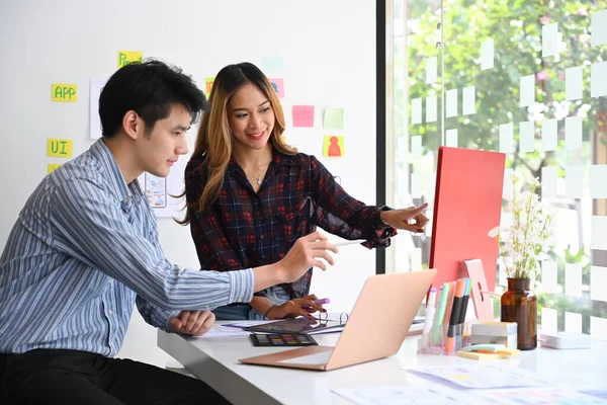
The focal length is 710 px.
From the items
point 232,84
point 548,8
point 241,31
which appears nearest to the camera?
point 232,84

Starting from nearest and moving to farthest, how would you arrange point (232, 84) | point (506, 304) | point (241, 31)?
point (506, 304) < point (232, 84) < point (241, 31)

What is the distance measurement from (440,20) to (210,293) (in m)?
2.37

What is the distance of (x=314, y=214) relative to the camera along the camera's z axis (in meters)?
2.38

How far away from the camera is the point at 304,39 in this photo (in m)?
3.45

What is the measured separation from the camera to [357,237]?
92.0 inches

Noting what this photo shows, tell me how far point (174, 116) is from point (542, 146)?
1555 millimetres

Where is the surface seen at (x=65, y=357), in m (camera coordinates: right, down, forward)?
(-0.49, 0.32, 1.44)

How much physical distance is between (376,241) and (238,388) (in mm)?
1104

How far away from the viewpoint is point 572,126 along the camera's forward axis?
2510 millimetres

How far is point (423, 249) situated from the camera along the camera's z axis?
3537 mm

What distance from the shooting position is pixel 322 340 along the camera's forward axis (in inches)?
60.1

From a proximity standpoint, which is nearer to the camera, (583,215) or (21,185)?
(583,215)

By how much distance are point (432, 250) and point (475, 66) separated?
1790 mm

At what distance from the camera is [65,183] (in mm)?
1470

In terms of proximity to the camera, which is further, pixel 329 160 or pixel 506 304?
pixel 329 160

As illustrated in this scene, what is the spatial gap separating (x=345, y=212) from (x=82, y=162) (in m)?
0.96

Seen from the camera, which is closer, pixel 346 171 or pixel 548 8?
pixel 548 8

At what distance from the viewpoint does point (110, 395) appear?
1392 millimetres

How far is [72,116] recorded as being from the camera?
310cm

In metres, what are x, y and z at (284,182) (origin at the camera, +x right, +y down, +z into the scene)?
(-0.06, -0.06, 2.29)

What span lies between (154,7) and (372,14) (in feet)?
3.54

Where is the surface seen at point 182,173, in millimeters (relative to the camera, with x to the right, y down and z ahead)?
(-550, -131, 3223)
